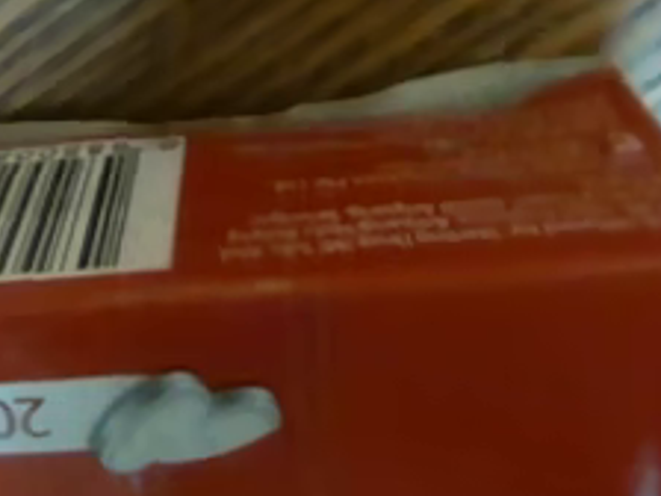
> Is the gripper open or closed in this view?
Can't tell from this view
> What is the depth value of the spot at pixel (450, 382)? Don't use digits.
six centimetres
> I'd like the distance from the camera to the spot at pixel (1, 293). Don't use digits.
six centimetres
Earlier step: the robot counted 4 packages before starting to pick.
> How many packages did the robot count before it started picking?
The robot counted 4 packages before it started picking.
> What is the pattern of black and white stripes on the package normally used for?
Scanning to identify the product
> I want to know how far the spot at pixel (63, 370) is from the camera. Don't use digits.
six centimetres
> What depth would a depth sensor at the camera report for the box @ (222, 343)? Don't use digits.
six centimetres
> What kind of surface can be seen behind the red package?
It looks like a brown, streaked surface with a wood-like grain.
